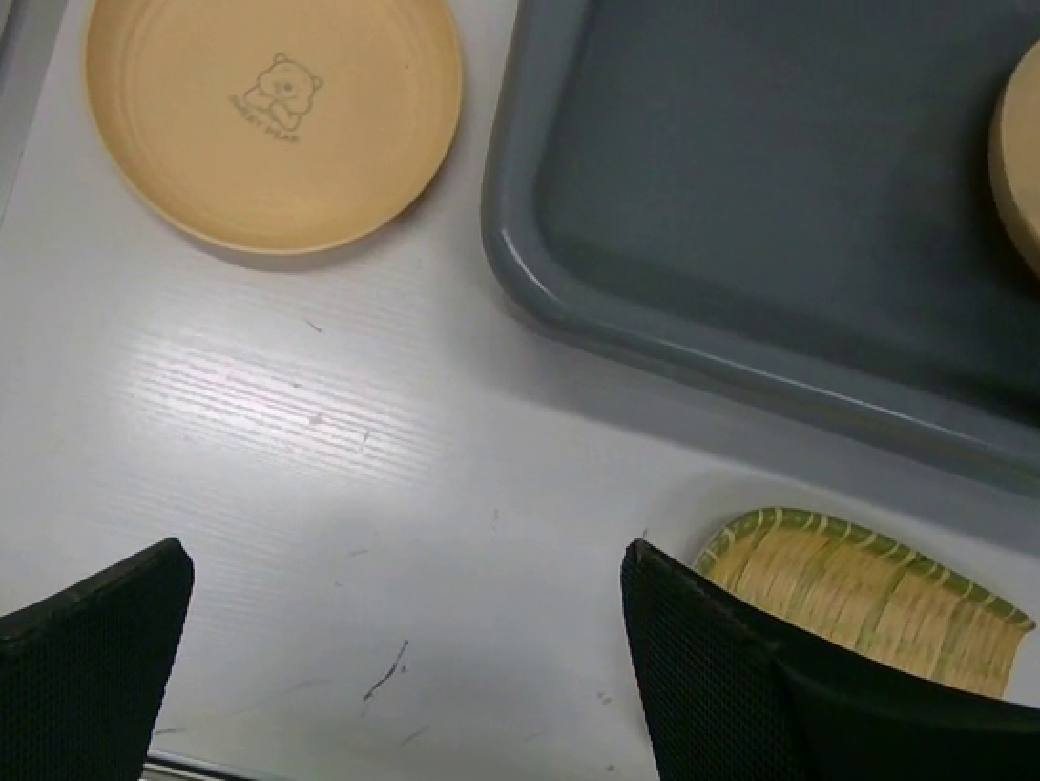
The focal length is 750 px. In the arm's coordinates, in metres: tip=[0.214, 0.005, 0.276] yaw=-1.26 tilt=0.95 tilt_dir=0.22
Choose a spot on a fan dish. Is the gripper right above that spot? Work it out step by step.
Fan dish: pixel (871, 594)
Going straight down, the gripper lands at: (363, 527)
Offset right in the picture ≈ 0.291 m
Offset up in the picture ≈ -0.039 m
Picture right, in the arm's axes = (cos(yaw), sin(yaw)) = (cos(-1.26), sin(-1.26)) = (0.306, -0.952)
Picture up, in the arm's axes = (-sin(yaw), cos(yaw)) = (0.952, 0.306)
Move = offset right × picture right + offset up × picture up = 0.291 × (0.306, -0.952) + (-0.039) × (0.952, 0.306) = (0.052, -0.289) m
Target = tip + move = (0.214, 0.005) + (0.052, -0.289) = (0.266, -0.284) m
Distance to move = √(0.052² + (-0.289)²) = 0.294 m
Lined up (within 0.02 m)? 0.294 ≥ 0.02, so no
